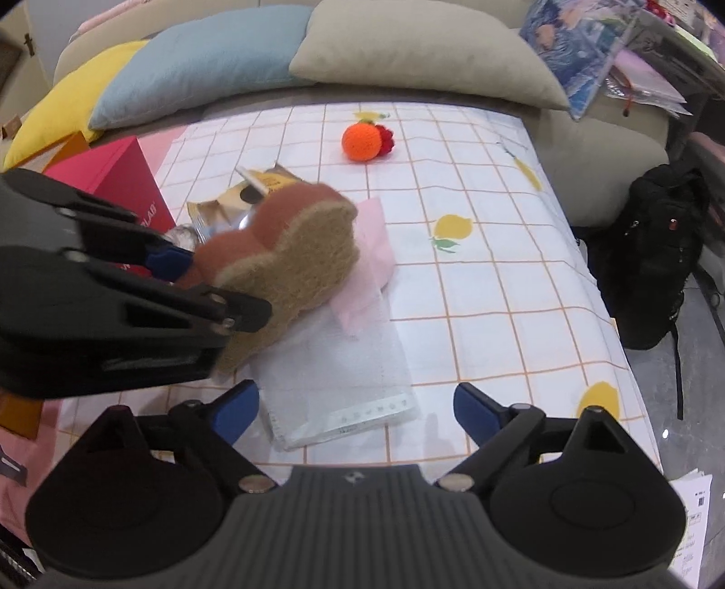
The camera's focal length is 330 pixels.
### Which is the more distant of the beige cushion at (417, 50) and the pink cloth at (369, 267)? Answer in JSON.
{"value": "beige cushion"}

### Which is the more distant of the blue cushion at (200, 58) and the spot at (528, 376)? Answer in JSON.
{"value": "blue cushion at (200, 58)"}

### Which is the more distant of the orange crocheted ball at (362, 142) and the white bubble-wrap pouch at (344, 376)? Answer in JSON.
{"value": "orange crocheted ball"}

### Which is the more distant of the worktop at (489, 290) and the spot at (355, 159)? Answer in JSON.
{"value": "spot at (355, 159)"}

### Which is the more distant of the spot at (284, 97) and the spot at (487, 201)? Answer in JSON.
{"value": "spot at (284, 97)"}

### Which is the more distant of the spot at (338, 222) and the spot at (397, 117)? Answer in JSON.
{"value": "spot at (397, 117)"}

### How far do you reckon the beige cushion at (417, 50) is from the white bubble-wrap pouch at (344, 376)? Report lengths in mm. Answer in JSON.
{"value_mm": 463}

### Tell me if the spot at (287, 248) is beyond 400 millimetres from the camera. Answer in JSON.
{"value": false}

